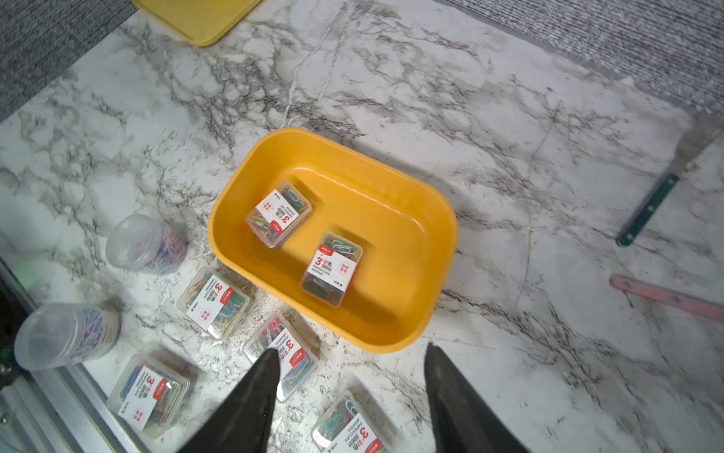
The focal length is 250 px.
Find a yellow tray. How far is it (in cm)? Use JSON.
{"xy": [370, 203], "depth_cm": 33.3}
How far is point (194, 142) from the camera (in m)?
0.389
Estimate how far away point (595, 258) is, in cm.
30.0
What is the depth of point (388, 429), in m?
0.263
